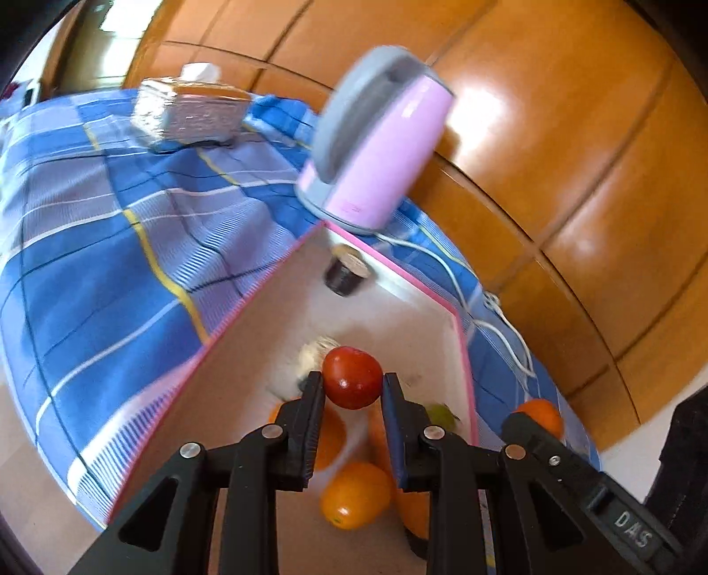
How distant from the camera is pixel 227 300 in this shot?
0.170m

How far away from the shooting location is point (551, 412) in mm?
115

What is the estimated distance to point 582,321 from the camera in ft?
1.456

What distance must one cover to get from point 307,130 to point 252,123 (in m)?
0.128

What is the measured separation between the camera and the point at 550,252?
1.404 feet

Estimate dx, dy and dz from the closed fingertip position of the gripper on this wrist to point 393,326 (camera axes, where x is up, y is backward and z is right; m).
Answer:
(0.017, -0.131, 0.040)

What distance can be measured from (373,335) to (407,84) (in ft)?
0.907

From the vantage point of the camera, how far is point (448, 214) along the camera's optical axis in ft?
1.598

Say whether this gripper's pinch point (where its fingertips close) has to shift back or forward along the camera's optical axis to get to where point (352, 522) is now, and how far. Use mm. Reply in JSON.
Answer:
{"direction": "back", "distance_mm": 33}

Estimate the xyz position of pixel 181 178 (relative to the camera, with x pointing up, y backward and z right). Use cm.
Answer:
(14.3, -23.1, -18.8)

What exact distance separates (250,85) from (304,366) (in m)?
0.746

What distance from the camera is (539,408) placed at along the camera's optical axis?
118 millimetres

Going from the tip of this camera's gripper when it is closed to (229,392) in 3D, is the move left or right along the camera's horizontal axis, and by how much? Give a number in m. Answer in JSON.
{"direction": "left", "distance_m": 0.066}

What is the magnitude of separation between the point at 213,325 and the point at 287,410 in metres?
0.091

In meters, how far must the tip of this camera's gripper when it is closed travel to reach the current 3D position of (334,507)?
0.065

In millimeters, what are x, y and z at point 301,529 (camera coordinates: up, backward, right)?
(-110, -101, -25)

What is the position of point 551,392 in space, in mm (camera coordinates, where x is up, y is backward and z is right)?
(-181, -446, 427)

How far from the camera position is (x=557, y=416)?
4.46 inches

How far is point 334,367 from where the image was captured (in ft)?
0.374

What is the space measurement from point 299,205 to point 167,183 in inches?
6.83

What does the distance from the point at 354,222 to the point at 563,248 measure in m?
0.424

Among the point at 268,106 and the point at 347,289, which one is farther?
the point at 268,106

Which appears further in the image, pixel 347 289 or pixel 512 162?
pixel 512 162

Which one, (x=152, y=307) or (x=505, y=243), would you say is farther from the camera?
(x=505, y=243)

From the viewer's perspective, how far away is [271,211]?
0.283m

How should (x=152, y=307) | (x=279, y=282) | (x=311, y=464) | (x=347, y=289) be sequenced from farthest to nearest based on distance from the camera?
(x=347, y=289)
(x=279, y=282)
(x=152, y=307)
(x=311, y=464)

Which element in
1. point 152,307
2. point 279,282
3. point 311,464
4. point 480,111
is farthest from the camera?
point 480,111
